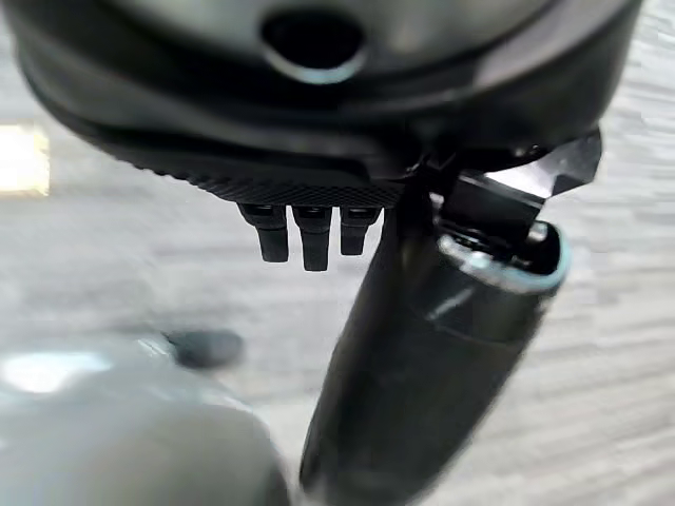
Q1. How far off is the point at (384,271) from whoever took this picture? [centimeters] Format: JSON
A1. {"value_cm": 6.8}

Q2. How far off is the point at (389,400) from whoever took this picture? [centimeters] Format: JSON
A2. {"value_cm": 7.0}

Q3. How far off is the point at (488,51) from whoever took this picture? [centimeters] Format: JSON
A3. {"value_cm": 4.4}

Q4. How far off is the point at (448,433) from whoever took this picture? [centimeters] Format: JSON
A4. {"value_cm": 7.4}

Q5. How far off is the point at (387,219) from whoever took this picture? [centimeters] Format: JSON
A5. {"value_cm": 7.9}

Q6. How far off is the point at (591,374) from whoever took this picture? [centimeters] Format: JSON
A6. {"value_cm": 77.7}

